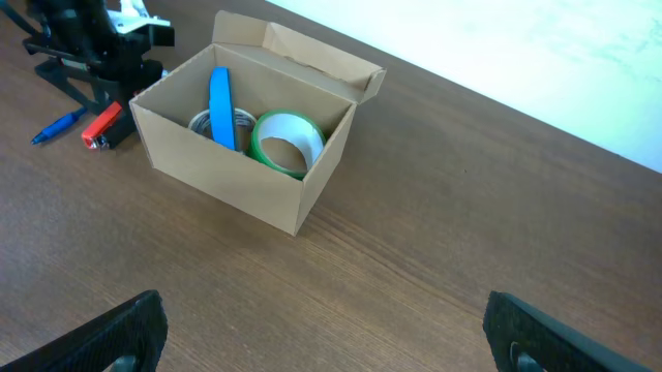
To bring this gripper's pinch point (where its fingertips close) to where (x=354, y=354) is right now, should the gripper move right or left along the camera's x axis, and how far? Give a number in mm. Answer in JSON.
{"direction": "right", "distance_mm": 25}

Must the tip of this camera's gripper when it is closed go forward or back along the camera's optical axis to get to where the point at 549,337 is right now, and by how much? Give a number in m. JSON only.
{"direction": "back", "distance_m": 0.026}

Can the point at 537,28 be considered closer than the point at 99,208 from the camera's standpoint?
No

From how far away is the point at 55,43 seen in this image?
0.333 metres

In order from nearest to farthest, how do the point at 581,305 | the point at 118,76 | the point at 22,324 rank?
the point at 22,324 < the point at 118,76 < the point at 581,305

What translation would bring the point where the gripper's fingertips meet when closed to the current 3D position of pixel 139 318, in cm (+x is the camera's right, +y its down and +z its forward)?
(-4.6, -0.2, -1.3)

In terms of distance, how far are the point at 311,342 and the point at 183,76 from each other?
1.034 feet

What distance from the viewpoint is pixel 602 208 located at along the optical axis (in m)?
0.495

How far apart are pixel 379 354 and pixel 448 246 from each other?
0.518 feet

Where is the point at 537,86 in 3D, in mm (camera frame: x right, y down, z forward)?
(360, -170, 573)

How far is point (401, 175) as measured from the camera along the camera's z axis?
466 millimetres

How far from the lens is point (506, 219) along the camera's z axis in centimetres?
44.9

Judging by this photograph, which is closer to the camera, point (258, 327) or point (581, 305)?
point (258, 327)

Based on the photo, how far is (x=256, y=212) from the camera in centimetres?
37.6

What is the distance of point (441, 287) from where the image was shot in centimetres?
37.3

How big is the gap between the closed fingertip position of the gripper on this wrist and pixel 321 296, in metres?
0.263

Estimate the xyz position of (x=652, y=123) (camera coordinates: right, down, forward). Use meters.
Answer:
(0.519, -0.098, 0.533)

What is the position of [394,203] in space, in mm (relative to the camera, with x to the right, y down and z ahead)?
(86, 23, 433)

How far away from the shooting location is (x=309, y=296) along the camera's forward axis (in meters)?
0.343

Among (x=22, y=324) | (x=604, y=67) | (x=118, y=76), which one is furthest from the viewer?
(x=604, y=67)

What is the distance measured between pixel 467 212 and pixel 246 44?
1.253ft

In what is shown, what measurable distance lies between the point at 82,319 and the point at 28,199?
155 mm

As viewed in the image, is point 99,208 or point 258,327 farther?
point 99,208

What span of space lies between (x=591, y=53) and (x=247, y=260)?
58.4 cm

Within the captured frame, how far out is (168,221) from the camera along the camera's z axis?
0.366 m

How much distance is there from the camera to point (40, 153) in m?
0.389

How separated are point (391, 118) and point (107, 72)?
1.247 feet
